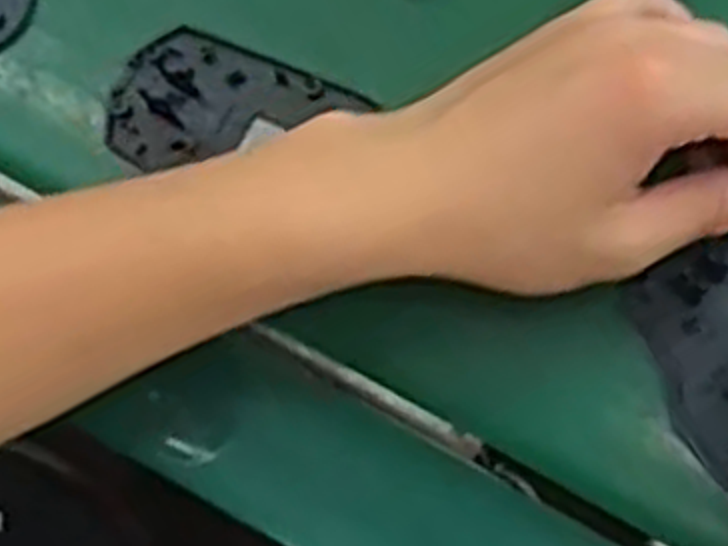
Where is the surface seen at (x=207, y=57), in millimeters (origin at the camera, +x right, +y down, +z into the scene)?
(-53, -74, 466)

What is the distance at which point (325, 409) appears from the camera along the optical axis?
438 mm

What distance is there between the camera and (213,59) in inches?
18.35

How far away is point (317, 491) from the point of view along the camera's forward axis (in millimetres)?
431

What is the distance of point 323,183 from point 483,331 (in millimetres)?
83

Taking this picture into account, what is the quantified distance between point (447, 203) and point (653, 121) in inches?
2.49

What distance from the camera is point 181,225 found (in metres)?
0.387

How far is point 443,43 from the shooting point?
475 mm

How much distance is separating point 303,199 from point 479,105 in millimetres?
58

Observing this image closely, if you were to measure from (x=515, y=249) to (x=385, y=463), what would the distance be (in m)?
0.093

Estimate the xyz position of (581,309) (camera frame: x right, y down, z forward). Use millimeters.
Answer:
(71, 12, 429)

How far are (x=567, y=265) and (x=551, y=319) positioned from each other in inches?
1.84

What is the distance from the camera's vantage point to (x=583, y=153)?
0.371 metres

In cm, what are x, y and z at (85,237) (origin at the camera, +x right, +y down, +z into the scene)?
(-7.8, -1.0, 39.0)

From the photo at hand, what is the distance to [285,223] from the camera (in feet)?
1.257

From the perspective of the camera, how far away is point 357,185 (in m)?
0.385

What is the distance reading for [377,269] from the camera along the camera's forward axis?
1.288 feet
